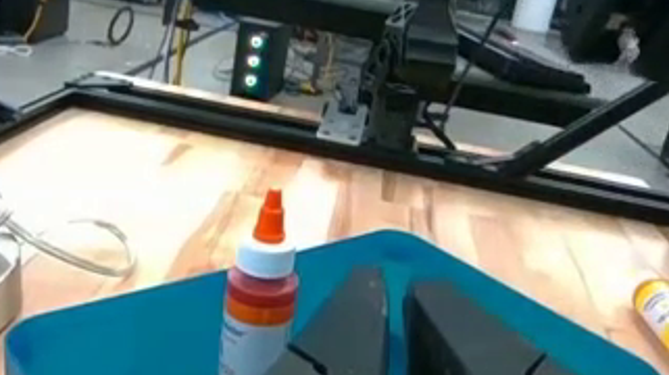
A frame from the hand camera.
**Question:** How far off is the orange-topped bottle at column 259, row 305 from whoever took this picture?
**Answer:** 12.9 in

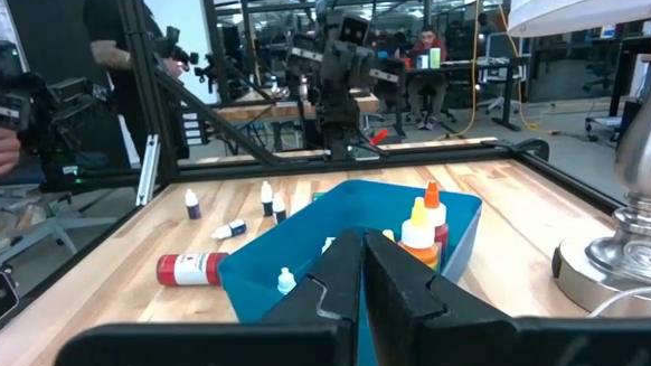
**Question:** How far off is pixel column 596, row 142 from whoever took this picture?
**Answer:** 131.0 in

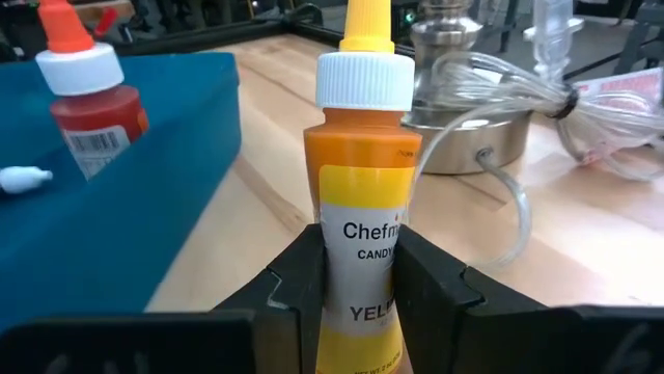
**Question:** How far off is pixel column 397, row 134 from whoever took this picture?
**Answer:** 3.3 in

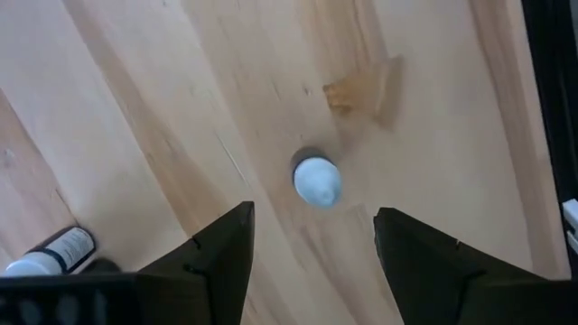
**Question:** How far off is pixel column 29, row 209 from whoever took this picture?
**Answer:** 5.6 in

